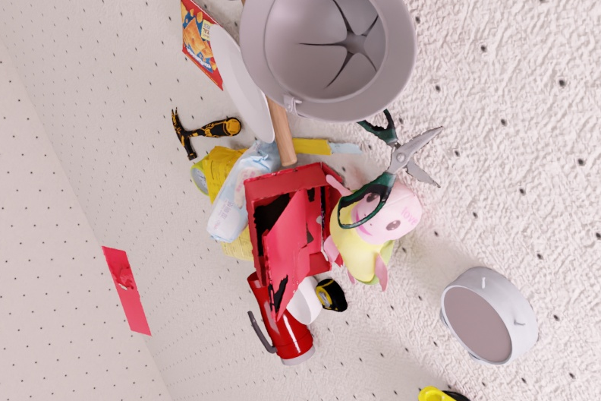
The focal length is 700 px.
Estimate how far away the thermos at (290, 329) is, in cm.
144.9
